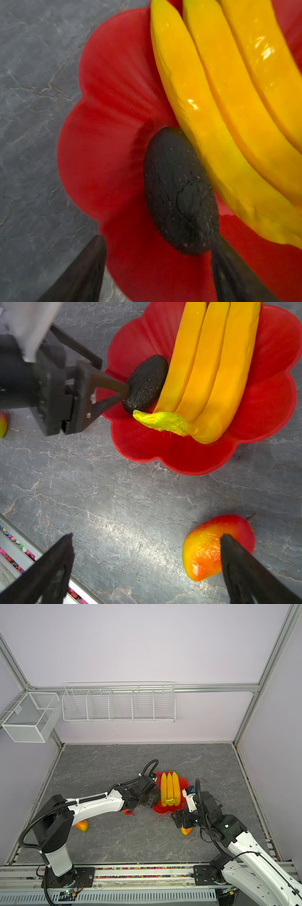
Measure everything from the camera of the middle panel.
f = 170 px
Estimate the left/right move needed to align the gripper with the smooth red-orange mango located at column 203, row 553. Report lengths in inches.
Right by 2.4 in
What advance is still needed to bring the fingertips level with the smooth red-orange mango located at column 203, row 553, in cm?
4.8 cm
